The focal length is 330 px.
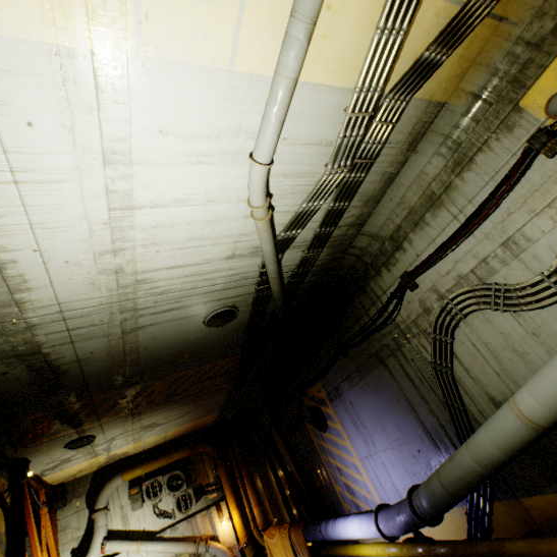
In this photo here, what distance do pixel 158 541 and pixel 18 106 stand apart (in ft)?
49.4

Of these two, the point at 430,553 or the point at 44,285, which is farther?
the point at 430,553

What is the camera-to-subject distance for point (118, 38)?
8.79 feet

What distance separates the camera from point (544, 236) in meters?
4.56

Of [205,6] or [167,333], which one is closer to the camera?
[205,6]

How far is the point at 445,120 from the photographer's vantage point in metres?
5.21

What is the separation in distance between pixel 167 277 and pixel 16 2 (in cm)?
371

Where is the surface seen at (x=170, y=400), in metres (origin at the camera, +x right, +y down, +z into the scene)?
(-3.49, 3.93, 10.43)

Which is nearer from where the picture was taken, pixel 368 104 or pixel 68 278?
pixel 368 104

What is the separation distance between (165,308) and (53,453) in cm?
760

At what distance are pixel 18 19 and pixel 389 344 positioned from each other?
744 cm

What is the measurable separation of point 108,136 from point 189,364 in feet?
21.9

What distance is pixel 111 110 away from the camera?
308 centimetres

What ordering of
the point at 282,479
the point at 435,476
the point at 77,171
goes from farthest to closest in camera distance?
1. the point at 282,479
2. the point at 435,476
3. the point at 77,171

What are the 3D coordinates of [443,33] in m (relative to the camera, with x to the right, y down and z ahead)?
(1.95, -2.91, 3.88)

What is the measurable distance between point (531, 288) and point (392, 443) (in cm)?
488

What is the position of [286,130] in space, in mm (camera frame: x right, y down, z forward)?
(97, -1876, 4130)

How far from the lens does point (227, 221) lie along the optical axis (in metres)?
4.98

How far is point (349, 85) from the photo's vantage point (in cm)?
400

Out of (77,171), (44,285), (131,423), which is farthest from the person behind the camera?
(131,423)

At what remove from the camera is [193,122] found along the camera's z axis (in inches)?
139

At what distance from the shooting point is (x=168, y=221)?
448 cm

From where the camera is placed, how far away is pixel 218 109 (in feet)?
11.6
